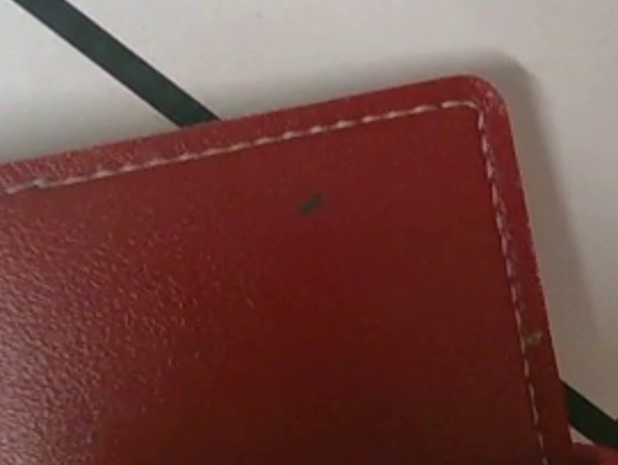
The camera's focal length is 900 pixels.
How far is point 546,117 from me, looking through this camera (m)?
roughly 0.111 meters
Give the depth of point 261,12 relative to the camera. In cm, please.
roughly 11.3 centimeters
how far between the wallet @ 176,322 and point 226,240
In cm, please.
roughly 1.0 centimeters
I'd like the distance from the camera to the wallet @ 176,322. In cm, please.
roughly 9.9 centimeters
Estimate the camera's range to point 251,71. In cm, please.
roughly 11.4 centimeters
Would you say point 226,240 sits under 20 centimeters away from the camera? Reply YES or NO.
YES
